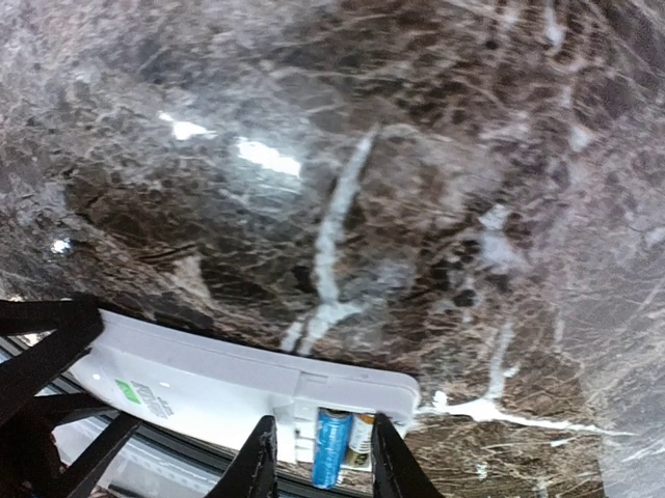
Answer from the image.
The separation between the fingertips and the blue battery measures 0.007 m.
